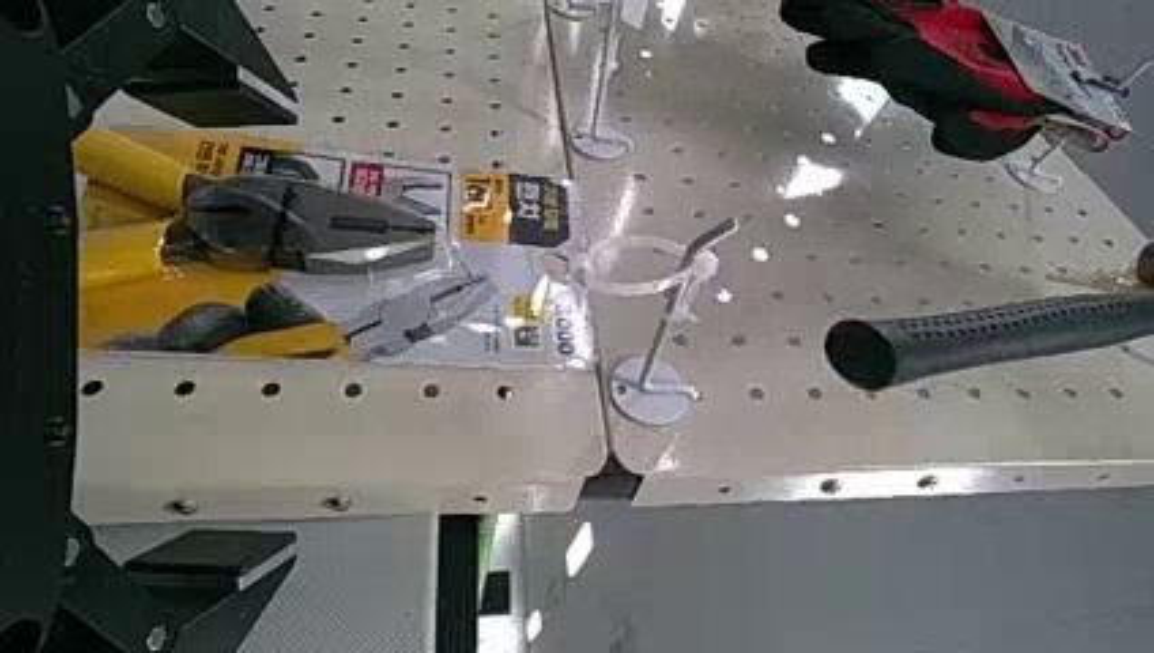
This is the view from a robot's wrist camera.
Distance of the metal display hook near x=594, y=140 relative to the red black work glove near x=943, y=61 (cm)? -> It comes to 18.3 cm.
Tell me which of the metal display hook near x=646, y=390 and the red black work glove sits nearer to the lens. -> It's the metal display hook.
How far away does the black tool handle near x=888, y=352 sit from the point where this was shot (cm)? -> Roughly 15.1 cm.
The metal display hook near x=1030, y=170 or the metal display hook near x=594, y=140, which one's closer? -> That would be the metal display hook near x=594, y=140.
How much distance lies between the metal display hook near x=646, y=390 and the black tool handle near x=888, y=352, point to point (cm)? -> Roughly 11.0 cm.
